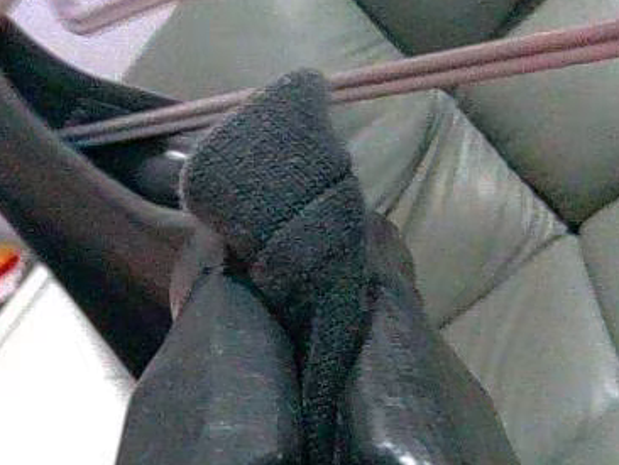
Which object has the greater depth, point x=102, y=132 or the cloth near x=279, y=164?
point x=102, y=132
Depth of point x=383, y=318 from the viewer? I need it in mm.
approx. 71 mm
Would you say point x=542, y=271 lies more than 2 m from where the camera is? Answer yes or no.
no
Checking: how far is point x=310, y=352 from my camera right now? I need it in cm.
approx. 6.9 cm
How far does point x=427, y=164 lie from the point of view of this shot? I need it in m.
approx. 0.890 m
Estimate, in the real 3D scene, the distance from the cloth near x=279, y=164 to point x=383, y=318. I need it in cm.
approx. 1.9 cm
